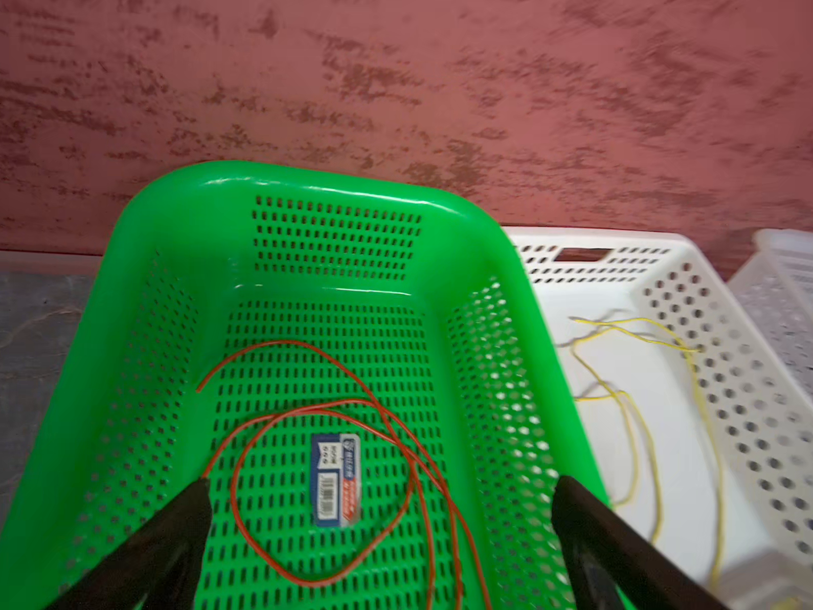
(1) Which do the jaws come closer to, the small printed label seen at (x=336, y=479) or the green basket seen at (x=319, y=180)?
Solution: The small printed label
